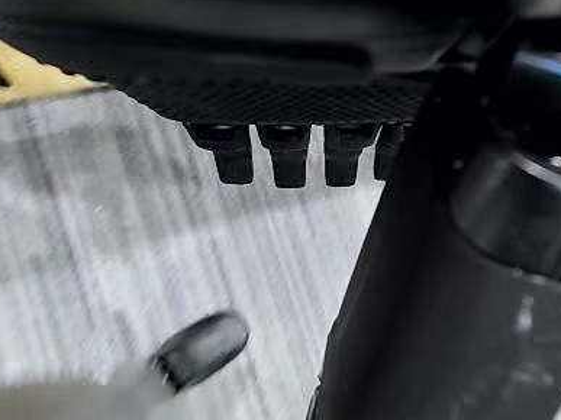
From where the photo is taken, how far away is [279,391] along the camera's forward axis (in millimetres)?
597

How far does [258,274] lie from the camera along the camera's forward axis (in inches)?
24.71

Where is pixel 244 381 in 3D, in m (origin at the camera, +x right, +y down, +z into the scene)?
(-0.049, 0.237, 0.595)

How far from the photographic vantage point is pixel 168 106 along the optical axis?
0.280 ft

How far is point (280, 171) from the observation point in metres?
0.17

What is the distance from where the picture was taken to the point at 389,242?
60 millimetres

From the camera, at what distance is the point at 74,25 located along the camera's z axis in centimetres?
5.8

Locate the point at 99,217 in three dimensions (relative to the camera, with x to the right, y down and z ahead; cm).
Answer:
(-24.3, 1.3, 62.1)

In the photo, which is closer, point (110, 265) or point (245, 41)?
point (245, 41)

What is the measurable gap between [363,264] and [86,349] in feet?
1.98

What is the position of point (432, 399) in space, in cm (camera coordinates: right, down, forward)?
(2.1, 2.6, 5.8)

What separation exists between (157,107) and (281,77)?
32 millimetres

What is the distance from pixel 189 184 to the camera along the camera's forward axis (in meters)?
0.65

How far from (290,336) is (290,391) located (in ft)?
0.25

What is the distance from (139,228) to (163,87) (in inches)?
22.67

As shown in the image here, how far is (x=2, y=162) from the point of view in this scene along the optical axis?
24.72 inches

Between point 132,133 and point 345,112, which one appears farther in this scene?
point 132,133

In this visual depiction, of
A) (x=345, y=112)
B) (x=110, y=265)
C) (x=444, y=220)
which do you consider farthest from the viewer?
(x=110, y=265)

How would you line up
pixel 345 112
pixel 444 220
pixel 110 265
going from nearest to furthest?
pixel 444 220, pixel 345 112, pixel 110 265

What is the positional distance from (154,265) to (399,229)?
23.29 inches

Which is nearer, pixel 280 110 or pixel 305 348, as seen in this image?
pixel 280 110

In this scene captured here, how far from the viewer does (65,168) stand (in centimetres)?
63.2

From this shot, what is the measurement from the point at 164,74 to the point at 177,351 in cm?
55.6
